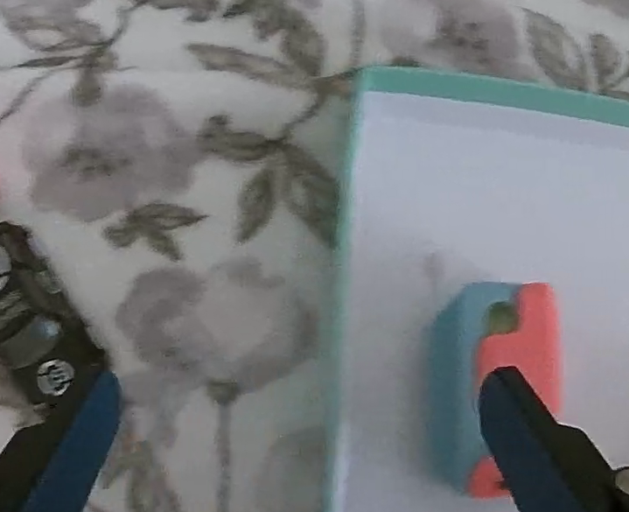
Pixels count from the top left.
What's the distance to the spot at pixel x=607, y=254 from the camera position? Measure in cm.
The spot at pixel x=607, y=254 sits about 19.1 centimetres away.
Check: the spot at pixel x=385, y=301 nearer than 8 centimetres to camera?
Nope
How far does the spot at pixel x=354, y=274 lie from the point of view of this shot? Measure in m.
0.184 metres.
